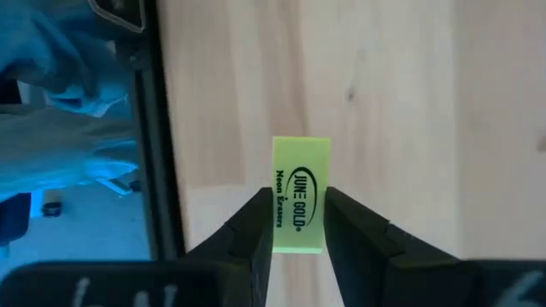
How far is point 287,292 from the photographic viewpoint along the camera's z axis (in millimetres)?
209

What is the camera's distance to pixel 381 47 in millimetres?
177

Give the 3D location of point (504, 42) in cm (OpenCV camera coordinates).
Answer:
(14.1, -6.7, 16.7)

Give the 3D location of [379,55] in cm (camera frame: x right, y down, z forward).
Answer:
(6.8, -6.3, 17.7)

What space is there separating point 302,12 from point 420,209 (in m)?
0.152

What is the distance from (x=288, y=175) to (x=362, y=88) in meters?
0.112

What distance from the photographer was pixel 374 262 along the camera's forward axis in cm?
6.4

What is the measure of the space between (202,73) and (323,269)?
0.165 metres

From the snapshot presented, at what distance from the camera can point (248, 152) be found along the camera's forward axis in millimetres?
198

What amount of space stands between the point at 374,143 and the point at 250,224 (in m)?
0.136

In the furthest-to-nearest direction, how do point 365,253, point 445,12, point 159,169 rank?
point 159,169 → point 445,12 → point 365,253

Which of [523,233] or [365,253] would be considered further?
[523,233]

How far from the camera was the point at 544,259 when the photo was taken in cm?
18.0

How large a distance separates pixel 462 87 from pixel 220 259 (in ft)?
0.608

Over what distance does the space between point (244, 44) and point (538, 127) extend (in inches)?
7.61

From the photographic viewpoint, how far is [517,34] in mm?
165

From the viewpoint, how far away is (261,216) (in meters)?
0.077

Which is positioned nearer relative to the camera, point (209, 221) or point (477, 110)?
point (477, 110)

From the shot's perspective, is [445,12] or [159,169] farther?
[159,169]

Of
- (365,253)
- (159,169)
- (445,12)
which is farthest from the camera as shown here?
(159,169)

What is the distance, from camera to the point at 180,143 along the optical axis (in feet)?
0.672

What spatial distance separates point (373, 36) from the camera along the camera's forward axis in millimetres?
176

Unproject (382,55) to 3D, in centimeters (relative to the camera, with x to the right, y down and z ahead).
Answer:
(7.0, -6.3, 17.7)
